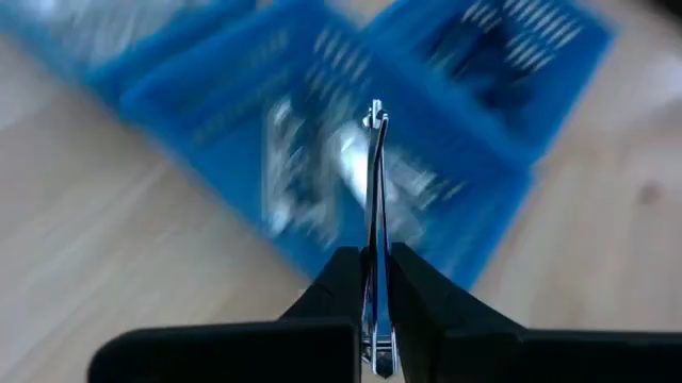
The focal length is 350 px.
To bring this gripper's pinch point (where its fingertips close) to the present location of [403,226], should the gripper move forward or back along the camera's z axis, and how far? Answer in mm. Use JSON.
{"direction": "forward", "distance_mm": 81}

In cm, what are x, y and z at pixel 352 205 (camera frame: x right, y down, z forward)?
(0.5, 0.6, 19.5)

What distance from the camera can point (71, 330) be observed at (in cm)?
14.5

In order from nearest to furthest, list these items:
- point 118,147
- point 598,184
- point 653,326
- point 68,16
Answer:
point 68,16, point 118,147, point 653,326, point 598,184

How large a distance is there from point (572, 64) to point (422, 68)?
14.4cm

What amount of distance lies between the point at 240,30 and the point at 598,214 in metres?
0.259

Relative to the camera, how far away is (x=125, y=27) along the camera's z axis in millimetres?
150

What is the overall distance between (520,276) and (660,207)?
0.486 feet

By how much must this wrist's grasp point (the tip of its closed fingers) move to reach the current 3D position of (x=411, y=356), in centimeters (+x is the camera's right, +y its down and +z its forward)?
(0.5, 1.6, -3.6)

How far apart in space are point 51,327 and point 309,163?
13.8 centimetres

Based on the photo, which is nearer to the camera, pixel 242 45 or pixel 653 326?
pixel 242 45

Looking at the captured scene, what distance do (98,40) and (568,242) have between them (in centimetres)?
28.4

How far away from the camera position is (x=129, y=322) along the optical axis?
15.1 cm

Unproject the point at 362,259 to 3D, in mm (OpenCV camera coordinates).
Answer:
(5, 17, 91)

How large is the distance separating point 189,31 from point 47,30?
55mm

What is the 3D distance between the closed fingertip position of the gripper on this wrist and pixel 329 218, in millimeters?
81

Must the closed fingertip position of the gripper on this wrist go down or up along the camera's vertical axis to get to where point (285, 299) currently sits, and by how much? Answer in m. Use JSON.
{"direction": "down", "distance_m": 0.032}

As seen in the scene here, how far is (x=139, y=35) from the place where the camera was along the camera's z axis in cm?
15.4

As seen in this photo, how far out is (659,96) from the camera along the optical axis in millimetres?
316

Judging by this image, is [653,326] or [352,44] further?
[653,326]

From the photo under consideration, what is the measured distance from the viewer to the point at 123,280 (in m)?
0.157

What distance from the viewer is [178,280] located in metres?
0.162

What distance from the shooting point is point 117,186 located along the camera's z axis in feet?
0.563

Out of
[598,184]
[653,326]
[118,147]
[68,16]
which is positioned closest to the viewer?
[68,16]

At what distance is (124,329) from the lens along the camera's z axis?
5.89 inches

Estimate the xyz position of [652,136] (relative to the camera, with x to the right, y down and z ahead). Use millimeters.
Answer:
(264, -50, 291)

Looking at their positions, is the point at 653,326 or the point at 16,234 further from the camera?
the point at 653,326
